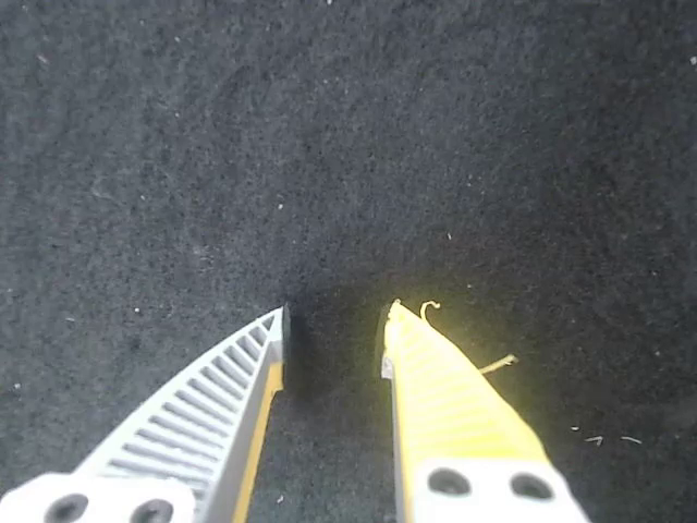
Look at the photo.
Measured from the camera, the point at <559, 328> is 0.119 metres away.
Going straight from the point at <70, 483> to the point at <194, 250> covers 0.059 metres.
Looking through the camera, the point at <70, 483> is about 0.070 metres away.
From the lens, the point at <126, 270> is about 0.119 metres away.
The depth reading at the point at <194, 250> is 0.118 metres.
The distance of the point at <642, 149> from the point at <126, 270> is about 0.123 metres.
